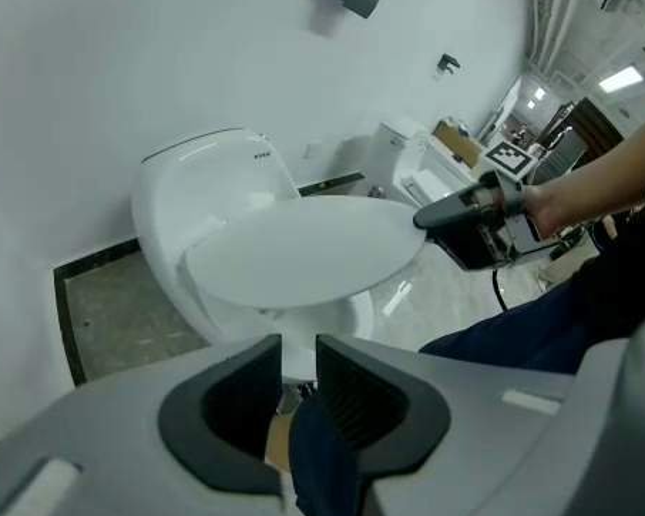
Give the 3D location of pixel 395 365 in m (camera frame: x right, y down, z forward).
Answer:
(0.028, 0.042, 0.079)

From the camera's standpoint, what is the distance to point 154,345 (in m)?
0.637

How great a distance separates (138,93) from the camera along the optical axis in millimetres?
335

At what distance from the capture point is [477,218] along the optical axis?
24.6 centimetres

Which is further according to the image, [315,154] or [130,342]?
[315,154]

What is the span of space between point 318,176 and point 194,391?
133.5cm

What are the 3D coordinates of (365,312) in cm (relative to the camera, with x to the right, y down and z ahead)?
(10.8, 13.8, 53.9)

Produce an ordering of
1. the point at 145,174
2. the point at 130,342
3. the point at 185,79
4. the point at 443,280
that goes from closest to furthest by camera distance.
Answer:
the point at 145,174
the point at 185,79
the point at 130,342
the point at 443,280

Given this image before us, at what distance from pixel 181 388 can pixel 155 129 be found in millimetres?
717

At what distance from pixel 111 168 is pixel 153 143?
154 mm

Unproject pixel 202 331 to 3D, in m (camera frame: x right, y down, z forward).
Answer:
(-0.253, 0.165, 0.416)

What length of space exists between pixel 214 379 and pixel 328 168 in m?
1.359

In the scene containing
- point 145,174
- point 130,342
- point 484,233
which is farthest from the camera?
point 130,342

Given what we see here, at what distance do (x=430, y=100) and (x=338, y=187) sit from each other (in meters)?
1.105

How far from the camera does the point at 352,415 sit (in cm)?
8.8

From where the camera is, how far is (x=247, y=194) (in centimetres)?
53.7

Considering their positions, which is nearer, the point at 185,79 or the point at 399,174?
the point at 185,79

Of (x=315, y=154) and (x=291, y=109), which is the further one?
(x=315, y=154)

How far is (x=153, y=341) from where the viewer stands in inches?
25.24

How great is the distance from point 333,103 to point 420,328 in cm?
124.6

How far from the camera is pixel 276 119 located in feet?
2.384

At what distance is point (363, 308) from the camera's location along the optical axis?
54.3cm

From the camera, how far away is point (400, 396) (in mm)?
63
